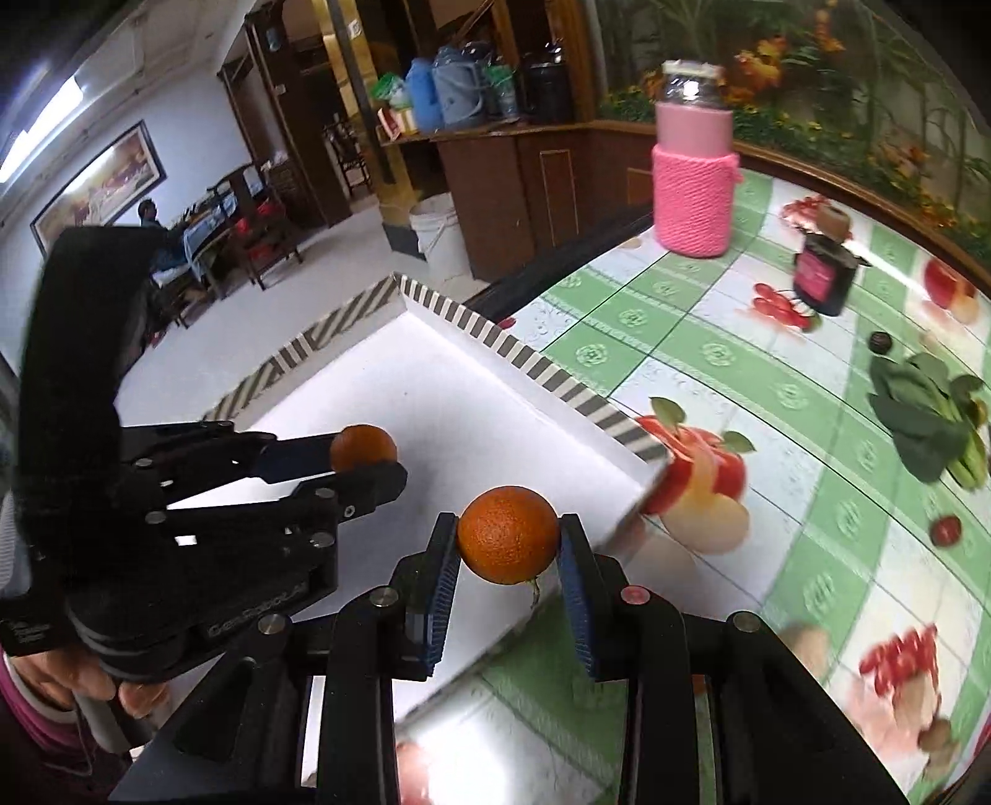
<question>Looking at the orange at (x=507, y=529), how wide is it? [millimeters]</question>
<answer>29 millimeters</answer>
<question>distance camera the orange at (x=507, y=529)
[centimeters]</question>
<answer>10.3 centimeters</answer>
